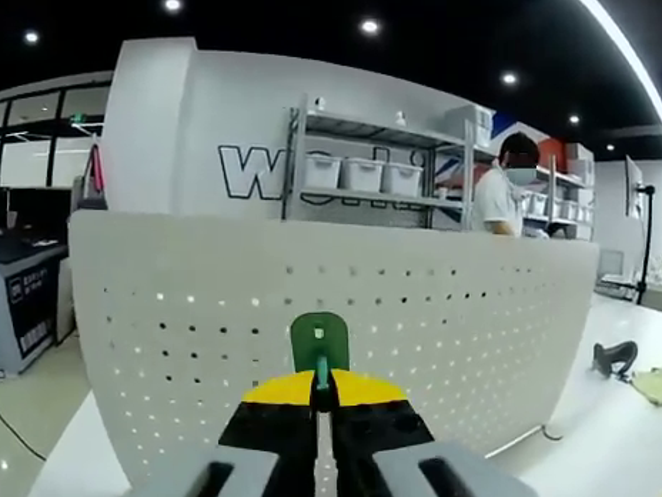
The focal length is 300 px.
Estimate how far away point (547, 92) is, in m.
2.79
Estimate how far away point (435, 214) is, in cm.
296.8
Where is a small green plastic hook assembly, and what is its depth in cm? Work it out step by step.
Position in the image: (321, 346)
Edge pixels: (292, 353), (348, 349)
Apparent size = sqrt((348 - 292)**2 + (353 - 349)**2) = 56 px
True size ~ 2.4 cm
Depth = focal length * true size / apparent size = 300 * 2.4 / 56 = 12.9 cm
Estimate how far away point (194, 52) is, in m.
2.23
